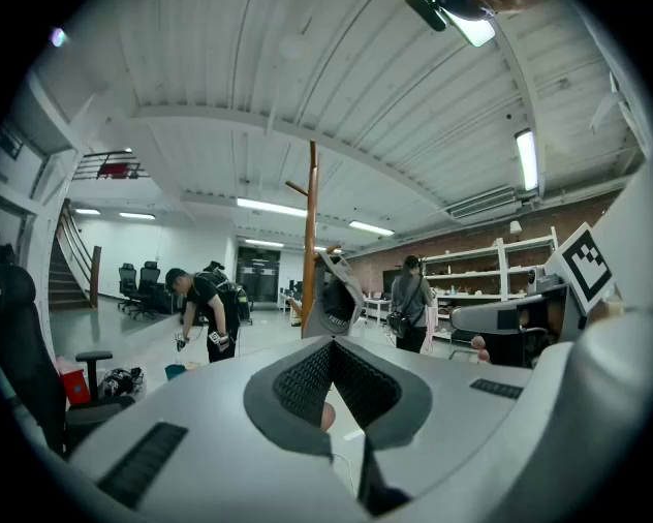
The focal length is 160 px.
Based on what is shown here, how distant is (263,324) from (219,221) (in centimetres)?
290.4

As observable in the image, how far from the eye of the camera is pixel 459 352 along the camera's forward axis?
1925mm

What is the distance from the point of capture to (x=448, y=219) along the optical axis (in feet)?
10.38

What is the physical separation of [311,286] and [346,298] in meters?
0.10

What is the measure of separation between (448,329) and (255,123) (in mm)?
4469

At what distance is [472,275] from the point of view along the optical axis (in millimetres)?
2380

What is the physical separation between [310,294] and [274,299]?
4.94 meters

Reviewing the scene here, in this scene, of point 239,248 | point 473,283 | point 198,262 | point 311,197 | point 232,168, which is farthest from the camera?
point 239,248

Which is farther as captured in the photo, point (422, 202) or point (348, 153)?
point (422, 202)

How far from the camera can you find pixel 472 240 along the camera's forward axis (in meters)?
2.81

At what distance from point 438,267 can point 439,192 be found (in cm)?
174.9

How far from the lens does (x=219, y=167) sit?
186.6cm

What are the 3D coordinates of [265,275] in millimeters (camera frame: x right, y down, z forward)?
(-1959, 446, 4798)

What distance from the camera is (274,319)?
417.8 cm

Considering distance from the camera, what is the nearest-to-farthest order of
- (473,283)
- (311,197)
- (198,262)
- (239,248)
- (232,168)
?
(311,197) → (232,168) → (473,283) → (198,262) → (239,248)

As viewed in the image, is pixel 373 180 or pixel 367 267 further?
pixel 367 267

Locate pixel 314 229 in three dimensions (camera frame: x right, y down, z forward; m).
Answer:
(-0.035, -0.093, 0.453)

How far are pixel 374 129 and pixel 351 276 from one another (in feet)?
5.84

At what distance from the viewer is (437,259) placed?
315.7 centimetres

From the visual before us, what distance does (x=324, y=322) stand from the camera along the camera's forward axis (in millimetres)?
413

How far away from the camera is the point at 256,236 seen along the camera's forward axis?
458.7 cm

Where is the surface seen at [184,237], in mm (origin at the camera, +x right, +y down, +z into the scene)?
(-3569, -604, 3135)

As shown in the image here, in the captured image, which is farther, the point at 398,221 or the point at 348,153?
the point at 398,221
